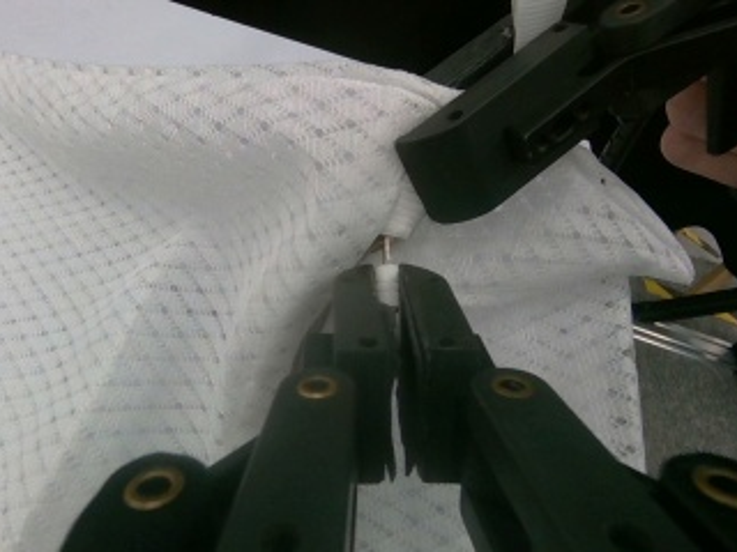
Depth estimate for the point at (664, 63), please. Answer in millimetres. 120
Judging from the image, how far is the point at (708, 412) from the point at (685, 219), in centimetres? 48.4
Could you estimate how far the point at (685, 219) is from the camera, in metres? 1.298
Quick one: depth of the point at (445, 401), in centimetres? 7.5
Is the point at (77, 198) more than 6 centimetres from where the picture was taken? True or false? True.
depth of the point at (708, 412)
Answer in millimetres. 1093
